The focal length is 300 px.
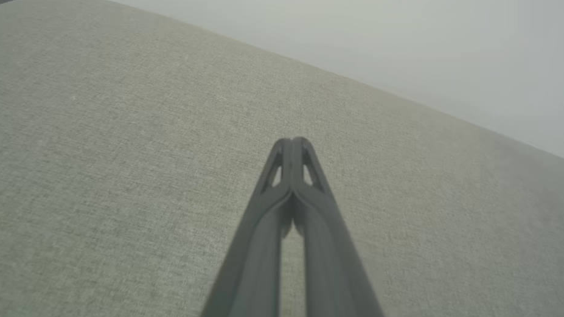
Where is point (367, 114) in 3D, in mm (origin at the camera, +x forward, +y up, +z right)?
(382, 58, 113)

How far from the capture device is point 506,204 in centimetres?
32.4

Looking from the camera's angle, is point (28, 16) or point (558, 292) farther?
point (28, 16)

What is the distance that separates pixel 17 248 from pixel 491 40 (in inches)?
30.95

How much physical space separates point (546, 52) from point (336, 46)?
18.25 inches

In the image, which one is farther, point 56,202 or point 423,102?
point 423,102

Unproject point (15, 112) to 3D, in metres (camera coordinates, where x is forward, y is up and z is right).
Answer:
(0.233, 0.035, -0.204)

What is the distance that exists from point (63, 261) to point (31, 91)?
160 millimetres

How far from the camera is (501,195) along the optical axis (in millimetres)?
336

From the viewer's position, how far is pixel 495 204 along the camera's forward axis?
1.048 feet

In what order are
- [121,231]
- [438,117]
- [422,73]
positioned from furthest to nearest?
[422,73] → [438,117] → [121,231]

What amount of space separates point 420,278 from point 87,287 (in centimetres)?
22.0

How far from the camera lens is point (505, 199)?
0.331 meters

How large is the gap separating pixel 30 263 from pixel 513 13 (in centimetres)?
79.9

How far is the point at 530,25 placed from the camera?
55.2cm

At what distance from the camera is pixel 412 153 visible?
0.344 meters

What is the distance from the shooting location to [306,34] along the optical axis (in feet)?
2.081

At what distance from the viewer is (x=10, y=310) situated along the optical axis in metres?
0.158

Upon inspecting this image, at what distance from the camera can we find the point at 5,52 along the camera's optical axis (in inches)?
11.10

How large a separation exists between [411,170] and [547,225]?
0.572 feet

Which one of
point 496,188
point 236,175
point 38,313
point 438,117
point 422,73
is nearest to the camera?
point 38,313

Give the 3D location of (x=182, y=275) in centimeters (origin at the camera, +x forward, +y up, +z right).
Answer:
(18.9, -6.9, -5.8)

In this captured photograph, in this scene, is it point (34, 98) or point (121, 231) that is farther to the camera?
point (34, 98)
